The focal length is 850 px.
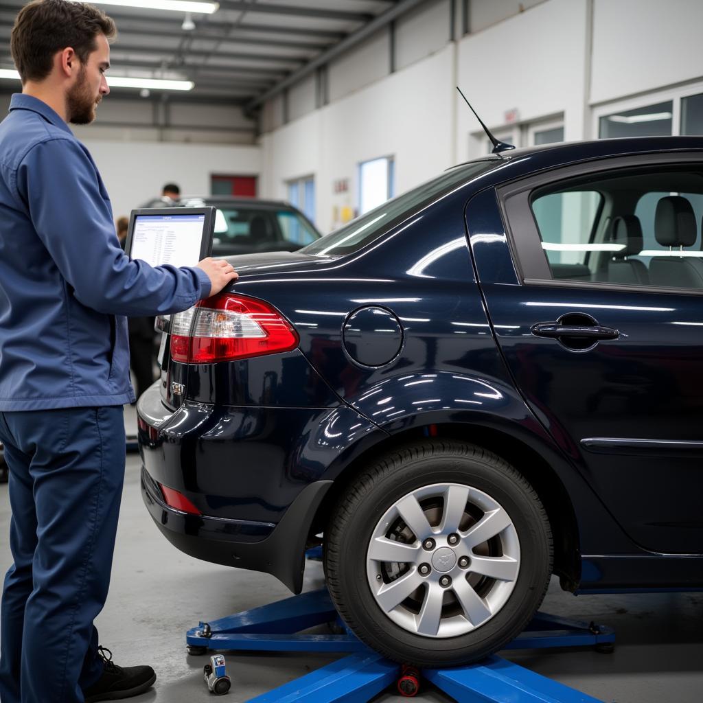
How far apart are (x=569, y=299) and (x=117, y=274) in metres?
1.14

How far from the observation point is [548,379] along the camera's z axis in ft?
7.09

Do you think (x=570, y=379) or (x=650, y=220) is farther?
(x=650, y=220)

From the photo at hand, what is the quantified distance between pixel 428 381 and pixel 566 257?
0.63 m

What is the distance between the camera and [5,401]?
1.82 m

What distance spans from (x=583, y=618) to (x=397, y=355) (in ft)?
4.24

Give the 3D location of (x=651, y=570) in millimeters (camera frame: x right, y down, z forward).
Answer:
(787, 576, 2238)

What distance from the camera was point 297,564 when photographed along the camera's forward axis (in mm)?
2168

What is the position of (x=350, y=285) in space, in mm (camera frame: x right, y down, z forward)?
(-3, -169, 2178)

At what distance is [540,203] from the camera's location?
2443 millimetres

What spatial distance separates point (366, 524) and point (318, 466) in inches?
7.9

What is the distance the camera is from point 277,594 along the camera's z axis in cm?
304

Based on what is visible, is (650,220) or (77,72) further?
(650,220)

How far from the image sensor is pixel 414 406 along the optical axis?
6.93 feet

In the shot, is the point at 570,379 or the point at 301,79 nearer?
the point at 570,379

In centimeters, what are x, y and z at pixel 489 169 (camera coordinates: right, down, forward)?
(38, -50, 234)

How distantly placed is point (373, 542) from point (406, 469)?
0.20 metres

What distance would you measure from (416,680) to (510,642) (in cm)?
29

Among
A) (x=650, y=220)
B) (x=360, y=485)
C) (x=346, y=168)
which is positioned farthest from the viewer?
(x=346, y=168)

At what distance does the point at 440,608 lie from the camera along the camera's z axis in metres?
2.21

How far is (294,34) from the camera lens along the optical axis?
1346 cm

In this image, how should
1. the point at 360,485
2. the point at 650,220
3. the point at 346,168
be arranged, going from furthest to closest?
the point at 346,168 > the point at 650,220 > the point at 360,485

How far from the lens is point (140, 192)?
724 inches
